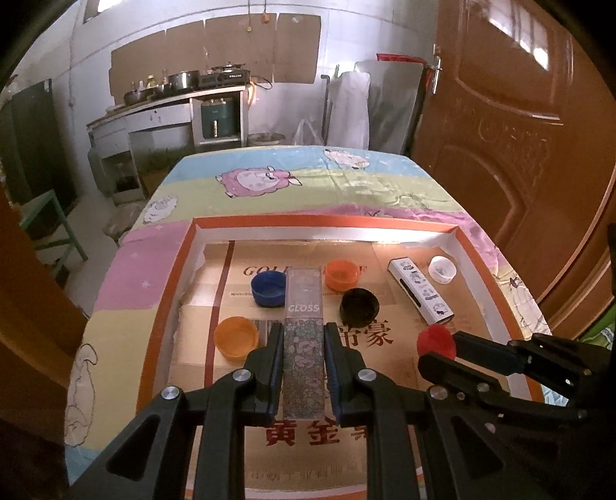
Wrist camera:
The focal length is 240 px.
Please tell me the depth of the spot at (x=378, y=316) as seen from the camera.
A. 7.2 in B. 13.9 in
A. 7.2 in
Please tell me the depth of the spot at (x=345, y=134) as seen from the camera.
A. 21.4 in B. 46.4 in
B. 46.4 in
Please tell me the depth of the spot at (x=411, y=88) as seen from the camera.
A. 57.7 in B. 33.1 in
B. 33.1 in
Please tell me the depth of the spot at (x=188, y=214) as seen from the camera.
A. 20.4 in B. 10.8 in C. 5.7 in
B. 10.8 in
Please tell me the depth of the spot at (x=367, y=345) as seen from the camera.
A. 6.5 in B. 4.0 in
A. 6.5 in
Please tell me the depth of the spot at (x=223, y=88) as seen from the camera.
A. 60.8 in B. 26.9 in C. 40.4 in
C. 40.4 in
